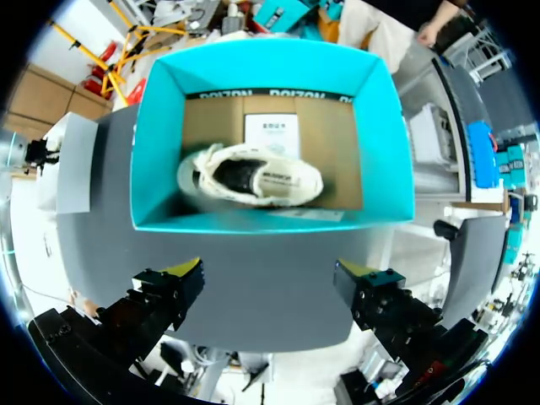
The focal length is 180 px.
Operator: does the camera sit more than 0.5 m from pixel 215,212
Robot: No
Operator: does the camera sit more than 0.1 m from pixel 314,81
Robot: Yes
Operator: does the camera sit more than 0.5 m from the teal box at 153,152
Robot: No
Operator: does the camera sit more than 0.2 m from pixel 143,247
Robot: Yes
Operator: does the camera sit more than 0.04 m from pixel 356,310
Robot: Yes
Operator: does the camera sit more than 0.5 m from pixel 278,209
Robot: No
